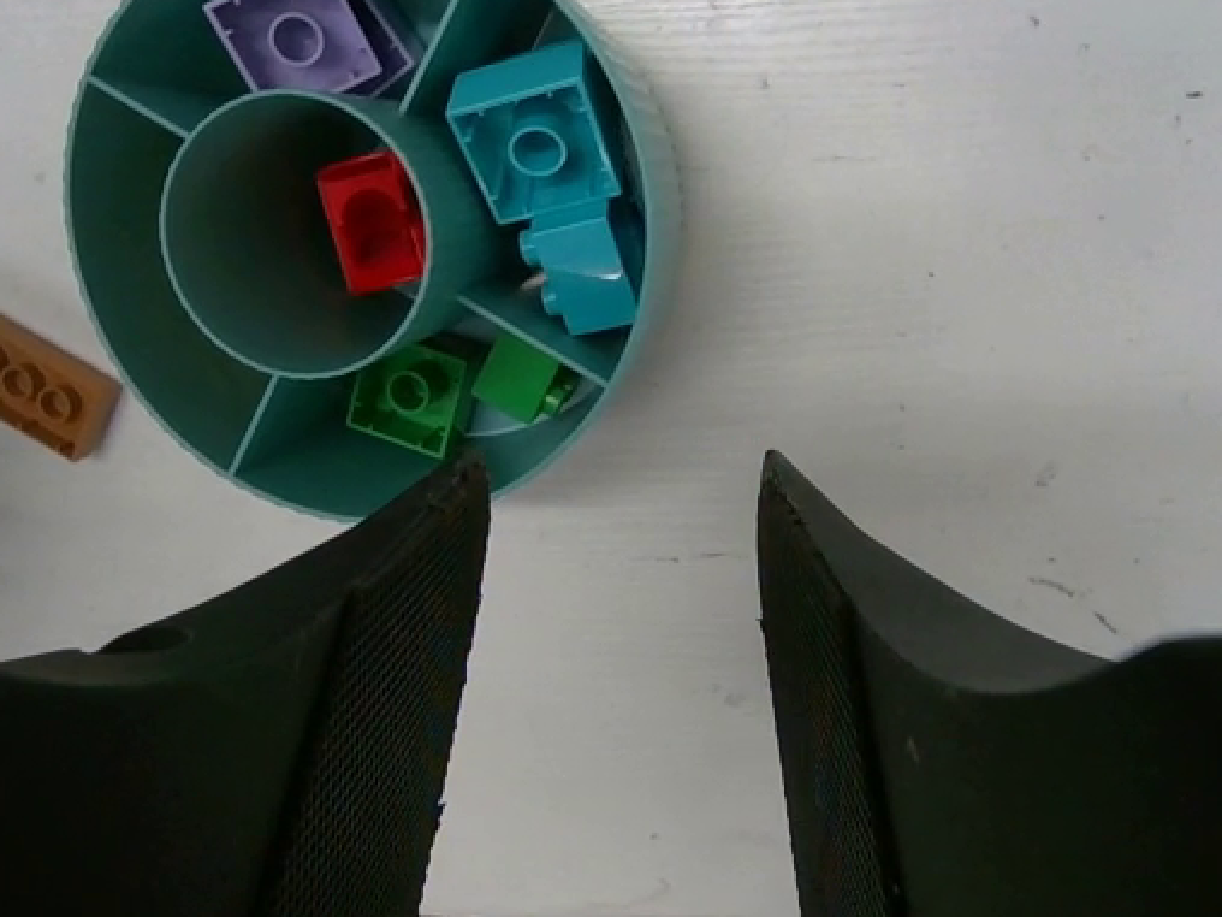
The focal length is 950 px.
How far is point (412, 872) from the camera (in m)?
0.106
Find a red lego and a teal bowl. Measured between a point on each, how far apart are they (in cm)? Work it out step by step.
Red lego: at (369, 220), depth ≈ 22.5 cm
Teal bowl: at (123, 66), depth ≈ 23.0 cm
Difference in the image plane ≈ 7.4 cm
Depth difference = 23.0 - 22.5 = 0.5 cm
Total distance = √(difference in the image plane² + depth difference²) = √(7.4² + 0.5²) = 7.4 cm
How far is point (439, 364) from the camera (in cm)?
28.3
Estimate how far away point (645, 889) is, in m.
0.365
